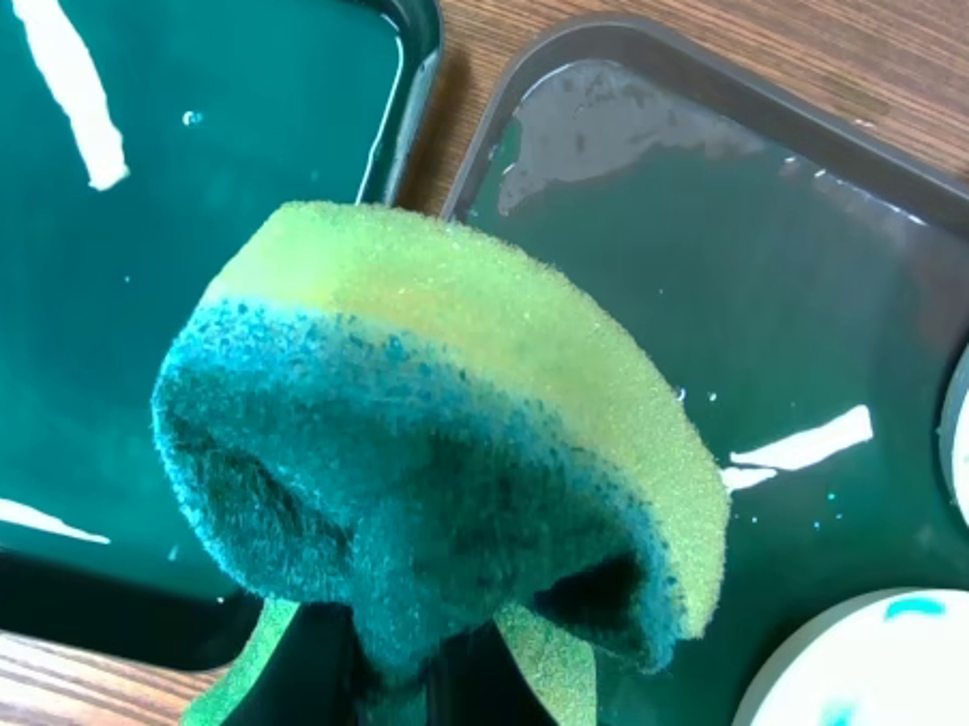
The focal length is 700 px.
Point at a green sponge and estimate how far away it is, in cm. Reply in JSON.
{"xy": [436, 457], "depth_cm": 7.1}
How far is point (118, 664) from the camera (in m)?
0.310
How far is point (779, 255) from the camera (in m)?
0.293
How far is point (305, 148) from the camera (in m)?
0.268
